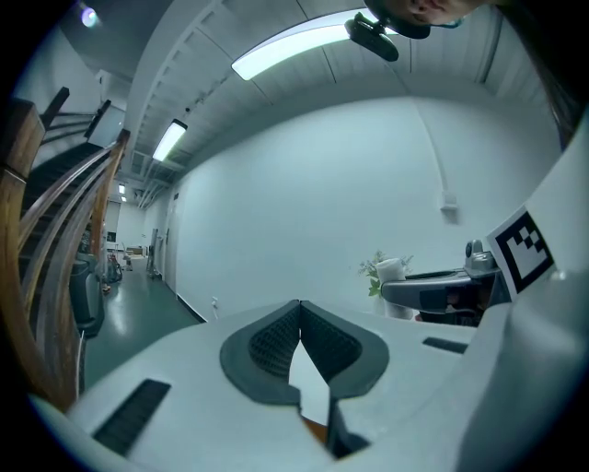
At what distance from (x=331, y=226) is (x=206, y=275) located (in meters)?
1.350

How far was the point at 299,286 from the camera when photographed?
0.817m

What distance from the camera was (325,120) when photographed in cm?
87.9

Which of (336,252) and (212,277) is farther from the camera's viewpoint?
(212,277)

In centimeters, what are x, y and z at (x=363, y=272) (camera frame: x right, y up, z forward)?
(27.2, -15.6, 52.7)

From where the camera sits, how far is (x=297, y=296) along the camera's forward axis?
81.4cm

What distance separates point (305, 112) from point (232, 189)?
964 mm

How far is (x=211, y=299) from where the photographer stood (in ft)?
4.005

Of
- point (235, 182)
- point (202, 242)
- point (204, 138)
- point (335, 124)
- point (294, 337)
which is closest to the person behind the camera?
point (294, 337)

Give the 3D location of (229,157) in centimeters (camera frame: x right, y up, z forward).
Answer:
(-76.6, 87.3, 136.4)

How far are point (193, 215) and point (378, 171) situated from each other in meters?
2.036

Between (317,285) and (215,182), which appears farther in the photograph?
(215,182)

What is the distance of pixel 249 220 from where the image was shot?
106.6cm

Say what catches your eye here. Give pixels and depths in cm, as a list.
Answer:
- roll [391, 270]: 15.3 cm

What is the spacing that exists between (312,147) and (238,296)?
1283 millimetres

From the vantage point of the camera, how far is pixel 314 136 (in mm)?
898

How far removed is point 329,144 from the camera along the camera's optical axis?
0.837 metres

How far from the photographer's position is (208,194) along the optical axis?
1451 mm
